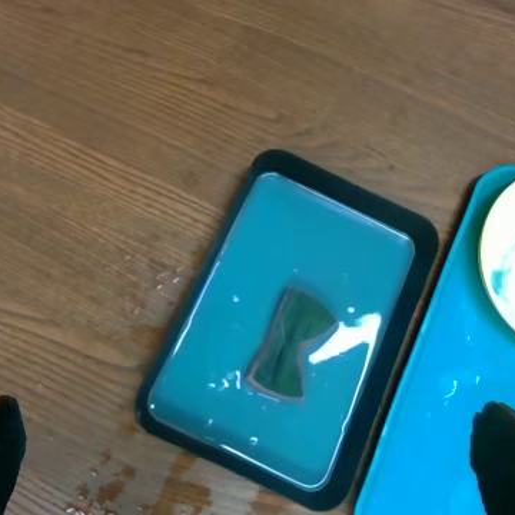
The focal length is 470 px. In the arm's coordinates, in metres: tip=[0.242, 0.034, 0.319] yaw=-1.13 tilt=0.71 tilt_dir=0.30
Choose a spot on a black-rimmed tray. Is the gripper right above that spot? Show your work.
Black-rimmed tray: at (219, 358)
Where the gripper would land: (202, 385)
Error right in the image ≈ 0.014 m
Error up in the image ≈ 0.023 m
Image right, in the arm's axes = (cos(yaw), sin(yaw)) = (cos(-1.13), sin(-1.13)) = (0.427, -0.904)
Image up, in the arm's axes = (-sin(yaw), cos(yaw)) = (0.904, 0.427)
Move = error right × image right + error up × image up = 0.014 × (0.427, -0.904) + 0.023 × (0.904, 0.427) = (0.027, -0.003) m
Target = tip + move = (0.242, 0.034) + (0.027, -0.003) = (0.269, 0.031) m
Length of the move = √(0.027² + (-0.003)²) = 0.027 m
Lined up (within 0.02 m)? 0.027 ≥ 0.02, so no
